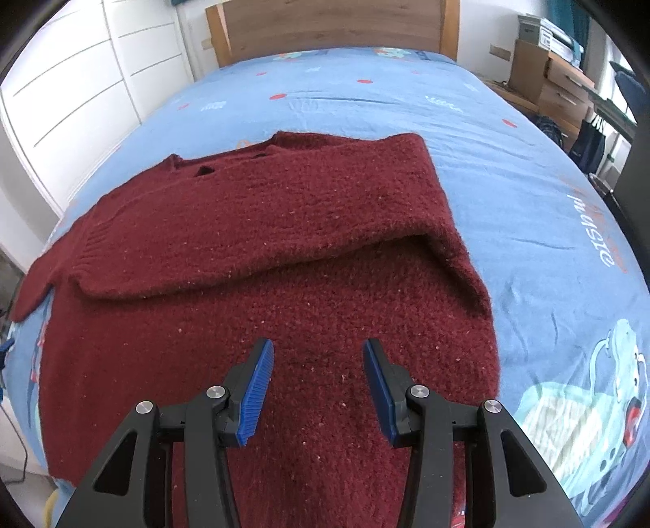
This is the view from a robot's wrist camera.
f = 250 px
Give a pixel on the blue cartoon-print bed sheet, and its distance along the optical axis in millimeters. If it isn't there, say 'can't see it'.

365,94, 437 mm

Do you see a dark red knitted sweater anywhere?

yes

Does the spot at pixel 528,326 appear closer to the camera than the spot at pixel 319,110 in this picture?

yes

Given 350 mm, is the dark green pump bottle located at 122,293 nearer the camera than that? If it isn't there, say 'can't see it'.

can't see it

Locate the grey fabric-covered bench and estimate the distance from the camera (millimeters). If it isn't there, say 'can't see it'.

can't see it

